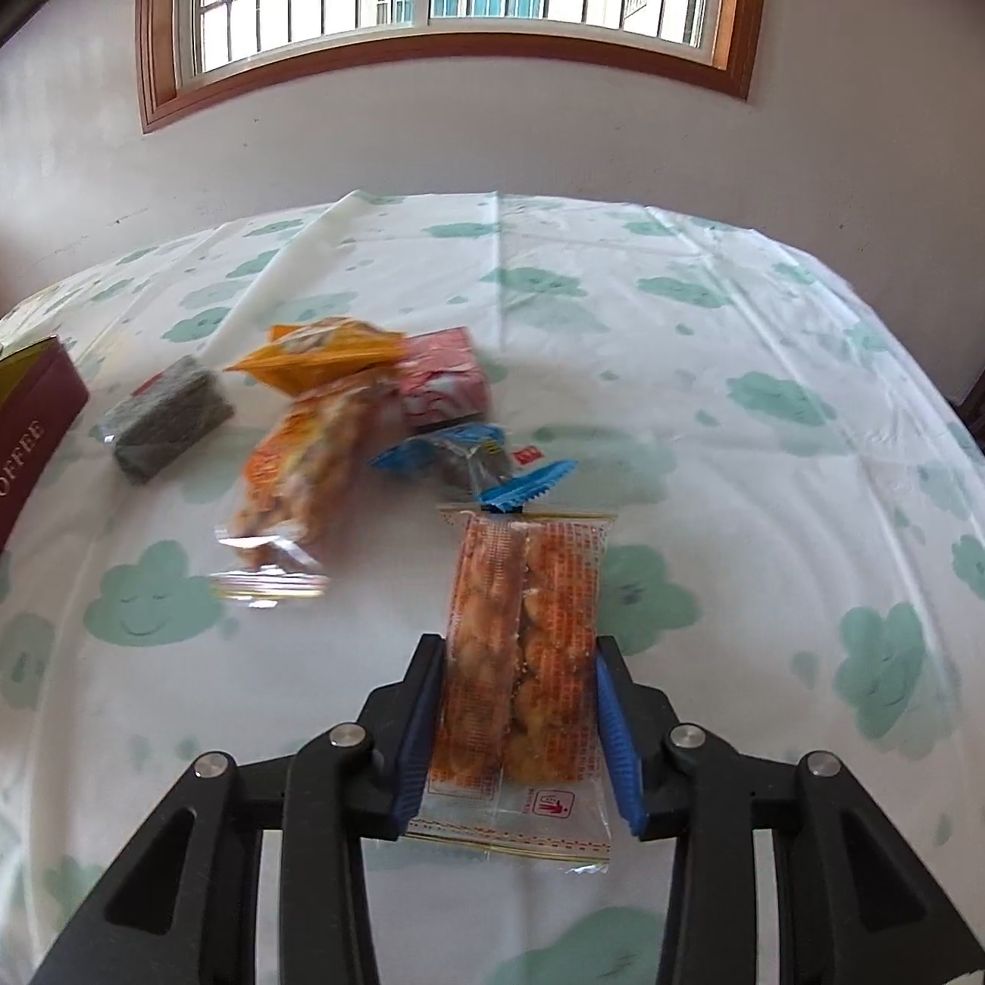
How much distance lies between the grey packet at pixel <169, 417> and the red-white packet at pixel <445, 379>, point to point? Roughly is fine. 125 millimetres
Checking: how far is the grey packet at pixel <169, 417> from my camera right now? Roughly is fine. 157 millimetres
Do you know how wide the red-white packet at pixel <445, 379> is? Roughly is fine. 31 millimetres
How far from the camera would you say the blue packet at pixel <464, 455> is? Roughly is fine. 157 millimetres
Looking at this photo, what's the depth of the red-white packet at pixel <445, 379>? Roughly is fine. 164 millimetres
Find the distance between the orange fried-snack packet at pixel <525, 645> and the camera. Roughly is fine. 111 millimetres
